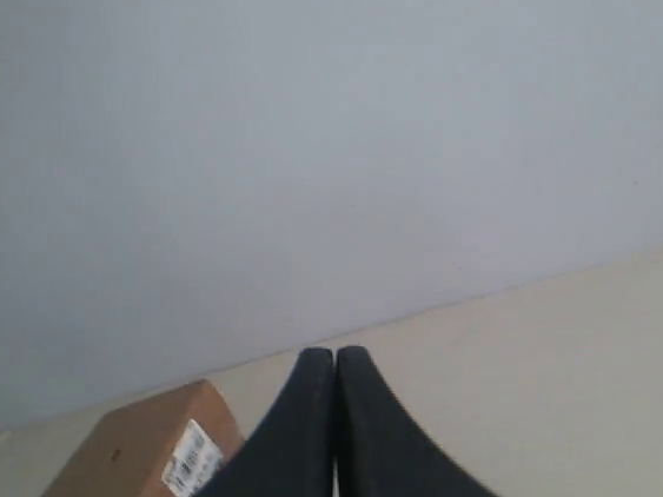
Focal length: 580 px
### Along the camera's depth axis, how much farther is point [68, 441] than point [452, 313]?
6.0 in

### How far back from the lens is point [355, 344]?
28.8 in

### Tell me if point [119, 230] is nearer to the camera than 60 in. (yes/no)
Yes

